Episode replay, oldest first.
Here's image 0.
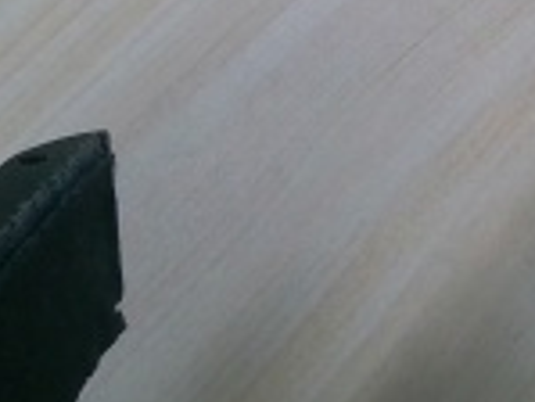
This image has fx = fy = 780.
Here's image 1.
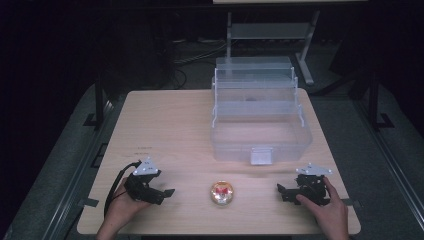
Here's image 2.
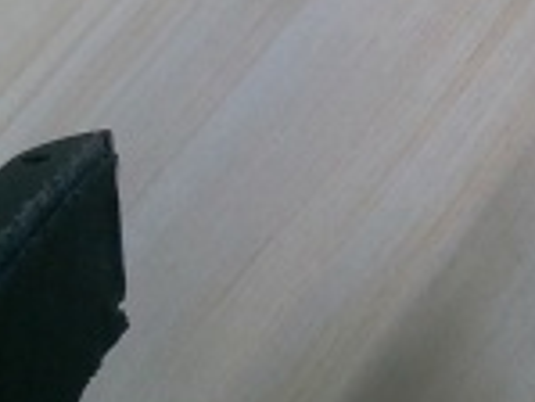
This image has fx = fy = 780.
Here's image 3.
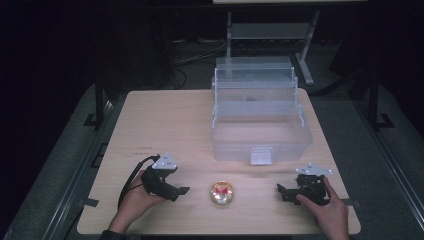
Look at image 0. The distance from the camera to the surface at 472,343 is 133 mm.
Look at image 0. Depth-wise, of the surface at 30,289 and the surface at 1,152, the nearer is the surface at 30,289.
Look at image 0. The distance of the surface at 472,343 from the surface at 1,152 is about 91 mm.
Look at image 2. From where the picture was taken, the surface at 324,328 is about 147 mm away.
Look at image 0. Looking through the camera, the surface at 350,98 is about 149 mm away.
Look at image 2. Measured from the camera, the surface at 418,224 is 152 mm away.
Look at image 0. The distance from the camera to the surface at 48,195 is 82 mm.
